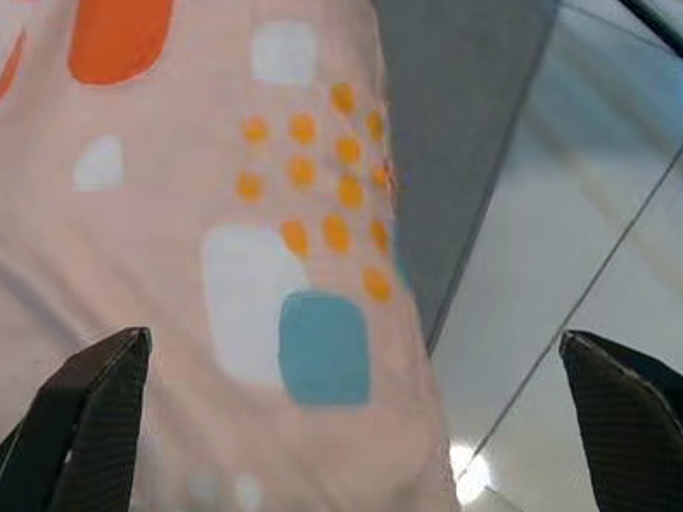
Of the two, point <154, 51> and the shiny white tile floor at <612, 307>, which is closest to the camera?
a) point <154, 51>
b) the shiny white tile floor at <612, 307>
a
Could you figure out which of point <652, 267> and point <284, 217> is farther away?
a) point <652, 267>
b) point <284, 217>
a
How far is point <604, 464> from me, looking through this camera?
a) 0.487 m
b) 0.226 m
c) 0.048 m
d) 0.104 m
d
Where along the depth axis is point <139, 298>, counting from the camera?
a) 0.274 m
b) 0.496 m
a
Tell me how far into the scene point <130, 0> sits, measured from the camera.
a) 0.071 m
b) 0.154 m
c) 0.033 m
d) 0.332 m
d
Is point <478, 426> out past 0.4 m from the camera?
a) No
b) Yes
b
